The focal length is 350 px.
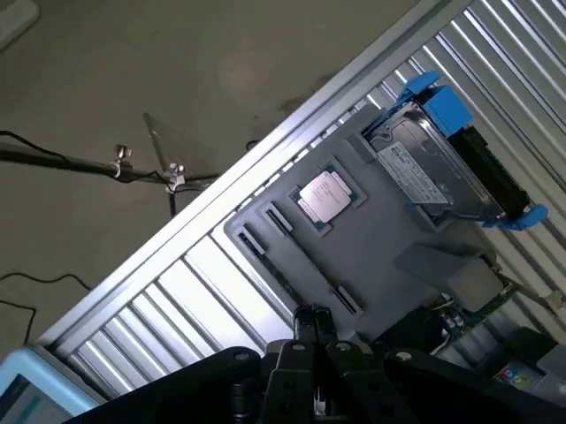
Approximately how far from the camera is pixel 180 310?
0.375m

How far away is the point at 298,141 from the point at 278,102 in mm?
955

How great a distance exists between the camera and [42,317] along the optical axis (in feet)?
4.265

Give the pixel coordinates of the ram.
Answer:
(482, 305)

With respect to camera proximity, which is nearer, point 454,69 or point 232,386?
point 232,386

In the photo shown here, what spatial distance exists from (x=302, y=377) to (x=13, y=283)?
1.605m

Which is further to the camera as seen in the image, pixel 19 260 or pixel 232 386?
pixel 19 260

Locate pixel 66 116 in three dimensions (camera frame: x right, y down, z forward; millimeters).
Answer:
(-794, -368, 1269)

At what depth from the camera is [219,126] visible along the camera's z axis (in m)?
1.263

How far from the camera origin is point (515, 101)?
1.221 ft

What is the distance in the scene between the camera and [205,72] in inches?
49.71

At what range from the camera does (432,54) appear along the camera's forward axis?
37.0cm

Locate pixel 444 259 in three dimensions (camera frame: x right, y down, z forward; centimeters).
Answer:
(12.6, 3.4, 26.9)

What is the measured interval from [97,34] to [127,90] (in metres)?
0.237

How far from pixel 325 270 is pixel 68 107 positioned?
1.313 metres

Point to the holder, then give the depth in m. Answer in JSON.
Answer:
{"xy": [380, 248], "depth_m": 0.363}

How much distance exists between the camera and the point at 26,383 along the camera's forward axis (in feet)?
1.117

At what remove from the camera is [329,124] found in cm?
36.7

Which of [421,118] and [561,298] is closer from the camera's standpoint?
[421,118]
